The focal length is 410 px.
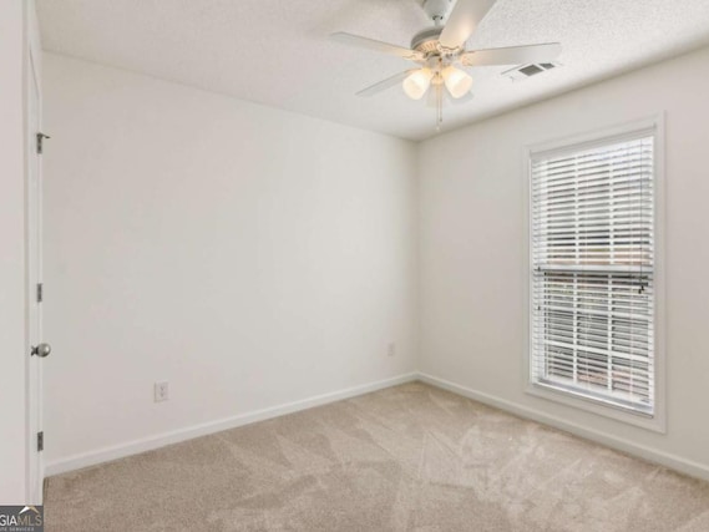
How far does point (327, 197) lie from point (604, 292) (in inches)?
89.3

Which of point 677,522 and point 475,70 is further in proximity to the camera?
point 475,70

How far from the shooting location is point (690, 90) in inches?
92.3

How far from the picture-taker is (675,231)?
2418mm

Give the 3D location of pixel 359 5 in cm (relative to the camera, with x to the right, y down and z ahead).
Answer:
(2, -124, 194)

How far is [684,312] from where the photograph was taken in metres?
2.40

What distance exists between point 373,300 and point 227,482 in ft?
6.67

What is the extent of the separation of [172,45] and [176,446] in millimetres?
2521

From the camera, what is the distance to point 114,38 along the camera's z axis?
2.27m

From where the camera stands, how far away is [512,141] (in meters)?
3.31

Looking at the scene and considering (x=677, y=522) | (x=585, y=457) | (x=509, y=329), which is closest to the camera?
(x=677, y=522)

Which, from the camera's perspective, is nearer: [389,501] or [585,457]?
[389,501]

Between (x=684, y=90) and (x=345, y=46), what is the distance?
6.56ft

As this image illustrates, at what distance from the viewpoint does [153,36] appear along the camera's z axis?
2.25 metres

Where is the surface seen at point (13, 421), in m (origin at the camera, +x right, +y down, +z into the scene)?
(-0.98, 0.45, 1.19)

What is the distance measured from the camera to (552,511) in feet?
6.72

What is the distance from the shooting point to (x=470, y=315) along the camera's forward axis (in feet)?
12.1

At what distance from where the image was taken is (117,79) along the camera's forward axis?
262 centimetres

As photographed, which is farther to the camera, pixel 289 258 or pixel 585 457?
pixel 289 258

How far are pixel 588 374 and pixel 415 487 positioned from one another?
5.08 feet

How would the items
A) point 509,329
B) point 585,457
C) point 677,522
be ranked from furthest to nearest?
1. point 509,329
2. point 585,457
3. point 677,522

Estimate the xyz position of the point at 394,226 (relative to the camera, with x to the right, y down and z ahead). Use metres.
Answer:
(0.40, -0.40, 4.08)

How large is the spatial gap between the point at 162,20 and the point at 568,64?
2.33 meters
